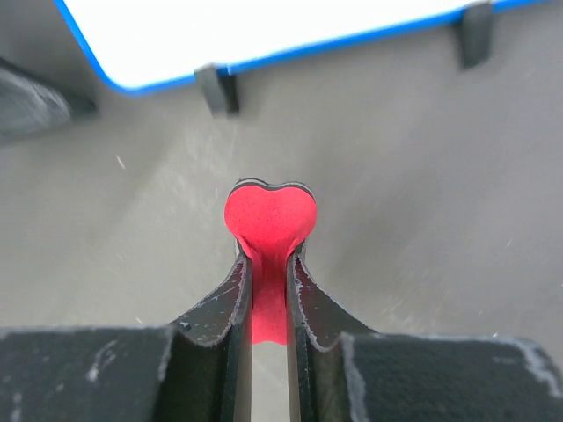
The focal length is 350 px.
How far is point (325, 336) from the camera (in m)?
0.074
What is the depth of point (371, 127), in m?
0.220
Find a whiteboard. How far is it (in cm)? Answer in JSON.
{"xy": [145, 46], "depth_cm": 20.6}
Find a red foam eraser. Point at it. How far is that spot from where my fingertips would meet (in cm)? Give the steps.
Where the fingertips would meet: at (272, 260), depth ≈ 14.9 cm
Red foam eraser: at (268, 217), depth ≈ 13.3 cm
Ahead = object depth - fingertip depth = 13.3 - 14.9 = -1.6 cm
Right of the fingertips ≈ -0.1 cm
Down from the fingertips ≈ -1.9 cm
Total distance = √(ahead² + right² + down²) = √((-1.6)² + (-0.1)² + (-1.9)²) = 2.5 cm
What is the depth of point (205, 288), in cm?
24.8
